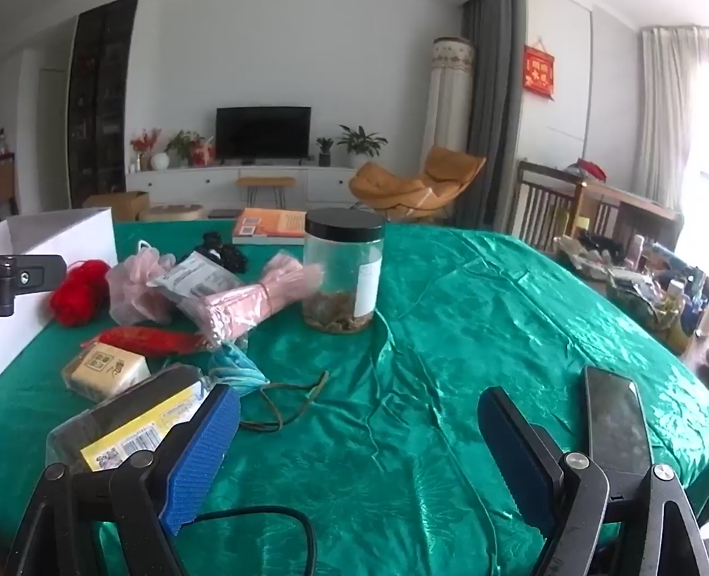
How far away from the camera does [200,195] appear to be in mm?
2812

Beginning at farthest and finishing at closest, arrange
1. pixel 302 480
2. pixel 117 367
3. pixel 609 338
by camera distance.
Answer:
pixel 609 338 > pixel 117 367 > pixel 302 480

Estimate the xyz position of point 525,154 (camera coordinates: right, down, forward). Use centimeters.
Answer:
(132.9, -104.6, 227.0)

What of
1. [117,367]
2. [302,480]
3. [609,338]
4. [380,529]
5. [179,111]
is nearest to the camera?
[380,529]

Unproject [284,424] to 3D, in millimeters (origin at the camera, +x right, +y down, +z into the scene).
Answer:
(-53, 103, 241)

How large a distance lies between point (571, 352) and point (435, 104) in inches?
113.29

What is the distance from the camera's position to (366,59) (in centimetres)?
262.8

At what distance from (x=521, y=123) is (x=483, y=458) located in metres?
2.664

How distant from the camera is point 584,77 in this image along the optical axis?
6.551 feet

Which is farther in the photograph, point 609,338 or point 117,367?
point 609,338

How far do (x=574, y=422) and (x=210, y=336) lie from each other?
331 mm

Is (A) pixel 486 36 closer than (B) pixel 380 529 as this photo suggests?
No

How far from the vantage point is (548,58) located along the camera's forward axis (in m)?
1.904

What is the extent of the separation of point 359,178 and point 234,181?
1201 mm

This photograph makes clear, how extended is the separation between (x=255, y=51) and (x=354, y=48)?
914 millimetres

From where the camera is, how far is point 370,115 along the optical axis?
9.336 feet

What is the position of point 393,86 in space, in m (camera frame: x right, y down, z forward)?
(0.357, -1.858, 2.749)

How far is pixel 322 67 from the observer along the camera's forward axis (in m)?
2.632

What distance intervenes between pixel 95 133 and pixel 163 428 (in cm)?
375.6

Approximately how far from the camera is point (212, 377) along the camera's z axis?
9.47 inches

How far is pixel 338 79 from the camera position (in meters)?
2.691

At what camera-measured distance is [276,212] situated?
2.288 ft

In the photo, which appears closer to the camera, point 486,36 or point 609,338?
point 609,338
